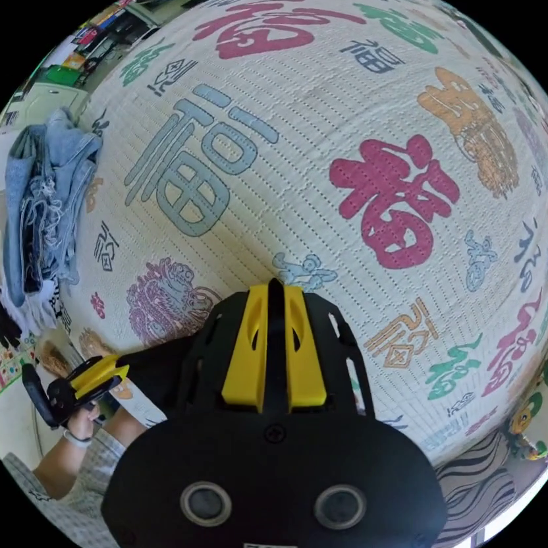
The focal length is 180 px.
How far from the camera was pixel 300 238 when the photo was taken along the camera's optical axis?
0.146m

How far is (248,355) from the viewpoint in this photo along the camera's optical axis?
7.2cm

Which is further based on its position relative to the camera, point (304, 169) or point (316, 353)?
point (304, 169)

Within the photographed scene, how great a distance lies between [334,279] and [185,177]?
0.163 meters

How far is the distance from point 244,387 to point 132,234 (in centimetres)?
21.5

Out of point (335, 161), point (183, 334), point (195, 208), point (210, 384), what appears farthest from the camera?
point (183, 334)

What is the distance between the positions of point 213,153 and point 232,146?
0.73 inches

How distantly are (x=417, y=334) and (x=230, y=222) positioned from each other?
209 millimetres

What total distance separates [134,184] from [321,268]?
0.219m

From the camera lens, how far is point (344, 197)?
0.428 ft

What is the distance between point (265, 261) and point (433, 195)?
0.513 ft

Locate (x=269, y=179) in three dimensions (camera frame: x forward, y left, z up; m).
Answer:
(0.138, 0.004, 0.075)

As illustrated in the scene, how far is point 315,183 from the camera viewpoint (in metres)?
0.132

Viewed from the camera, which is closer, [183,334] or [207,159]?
[207,159]

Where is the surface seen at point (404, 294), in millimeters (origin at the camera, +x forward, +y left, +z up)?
(139, -116, -16)

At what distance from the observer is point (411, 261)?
131 millimetres

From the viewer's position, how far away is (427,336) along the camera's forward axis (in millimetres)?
143

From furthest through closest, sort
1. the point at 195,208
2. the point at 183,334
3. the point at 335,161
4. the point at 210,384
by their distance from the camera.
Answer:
the point at 183,334, the point at 195,208, the point at 335,161, the point at 210,384

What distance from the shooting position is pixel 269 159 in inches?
5.23

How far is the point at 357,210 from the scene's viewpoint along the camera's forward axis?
131mm

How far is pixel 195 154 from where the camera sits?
14.3 centimetres

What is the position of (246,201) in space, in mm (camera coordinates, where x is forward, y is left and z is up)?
(146, 23, 59)
